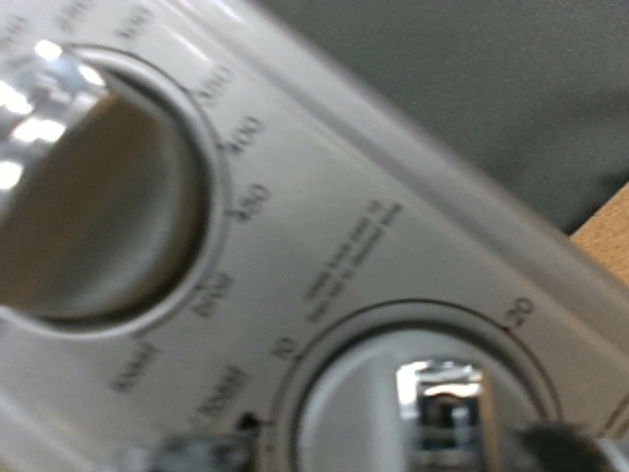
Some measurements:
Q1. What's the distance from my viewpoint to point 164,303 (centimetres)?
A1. 8.7 centimetres

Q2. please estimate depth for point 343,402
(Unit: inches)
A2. 3.3 inches

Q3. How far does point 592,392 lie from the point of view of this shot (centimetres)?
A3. 8.9 centimetres

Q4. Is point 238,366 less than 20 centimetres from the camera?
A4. yes

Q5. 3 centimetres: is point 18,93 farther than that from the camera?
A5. yes

